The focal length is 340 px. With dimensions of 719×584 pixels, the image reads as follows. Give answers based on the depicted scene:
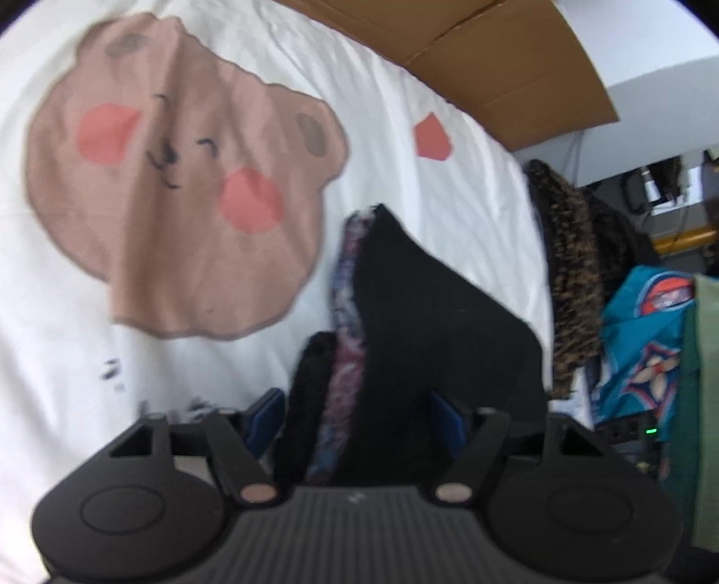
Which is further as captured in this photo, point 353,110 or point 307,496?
point 353,110

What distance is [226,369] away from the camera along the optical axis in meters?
0.140

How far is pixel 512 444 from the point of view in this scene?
8.4 centimetres

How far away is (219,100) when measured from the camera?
6.68 inches

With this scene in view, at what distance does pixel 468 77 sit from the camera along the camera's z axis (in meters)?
0.337

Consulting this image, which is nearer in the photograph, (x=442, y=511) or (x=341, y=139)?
(x=442, y=511)

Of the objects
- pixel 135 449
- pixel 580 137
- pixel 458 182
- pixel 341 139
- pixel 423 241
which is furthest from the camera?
pixel 580 137

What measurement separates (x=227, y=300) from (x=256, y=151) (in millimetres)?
97

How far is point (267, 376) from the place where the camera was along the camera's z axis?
152 mm

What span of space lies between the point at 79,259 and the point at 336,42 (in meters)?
0.319

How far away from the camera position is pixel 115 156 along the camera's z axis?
12.3 cm

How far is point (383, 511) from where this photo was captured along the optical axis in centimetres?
5.6

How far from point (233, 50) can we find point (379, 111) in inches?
5.88

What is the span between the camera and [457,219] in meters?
0.321

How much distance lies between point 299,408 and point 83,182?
15.5 cm

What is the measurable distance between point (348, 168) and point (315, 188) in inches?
1.71

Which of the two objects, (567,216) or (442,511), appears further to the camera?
(567,216)

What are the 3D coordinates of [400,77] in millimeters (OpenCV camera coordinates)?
(48, -280, 313)

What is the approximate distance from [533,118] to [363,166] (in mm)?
332

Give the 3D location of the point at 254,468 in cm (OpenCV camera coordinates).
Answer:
(-2.4, 3.4, 7.0)

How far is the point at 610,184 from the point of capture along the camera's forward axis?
25.56 inches

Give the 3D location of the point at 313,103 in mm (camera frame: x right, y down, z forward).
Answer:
(-35, -170, 224)

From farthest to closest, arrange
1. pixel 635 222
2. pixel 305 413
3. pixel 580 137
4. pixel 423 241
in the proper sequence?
pixel 635 222, pixel 580 137, pixel 423 241, pixel 305 413
